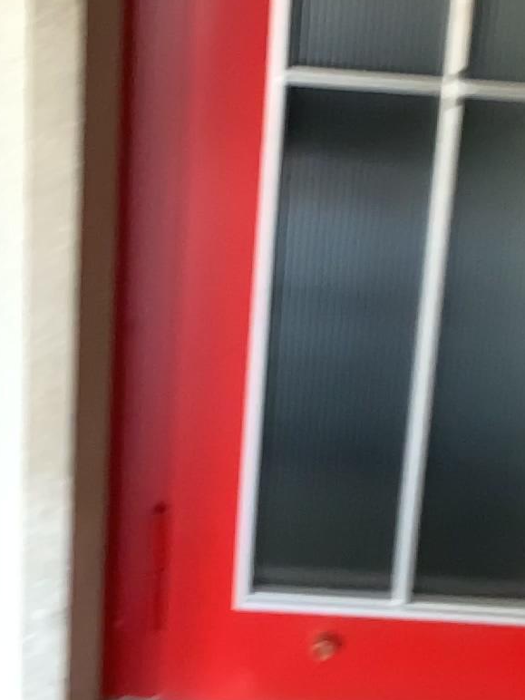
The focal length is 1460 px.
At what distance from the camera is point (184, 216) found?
2215 millimetres

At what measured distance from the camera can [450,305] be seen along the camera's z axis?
224 centimetres

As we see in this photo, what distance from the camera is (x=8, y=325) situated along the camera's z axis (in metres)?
2.00

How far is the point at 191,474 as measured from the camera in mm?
2345

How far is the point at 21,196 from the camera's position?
1.93 metres

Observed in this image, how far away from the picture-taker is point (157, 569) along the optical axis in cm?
240

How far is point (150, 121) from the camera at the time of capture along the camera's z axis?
2.16 meters

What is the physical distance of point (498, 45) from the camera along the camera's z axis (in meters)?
2.14

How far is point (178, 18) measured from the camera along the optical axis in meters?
2.12
